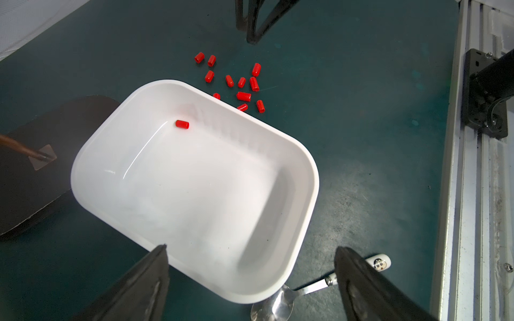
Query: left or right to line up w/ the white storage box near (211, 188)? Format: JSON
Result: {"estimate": "left"}
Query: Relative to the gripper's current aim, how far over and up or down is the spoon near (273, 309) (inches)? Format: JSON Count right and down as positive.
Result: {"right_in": 0.8, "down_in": 5.1}
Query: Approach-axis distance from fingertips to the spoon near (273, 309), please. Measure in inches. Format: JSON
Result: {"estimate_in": 1.5}
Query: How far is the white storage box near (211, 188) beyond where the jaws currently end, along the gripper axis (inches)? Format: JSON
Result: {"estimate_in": 5.4}
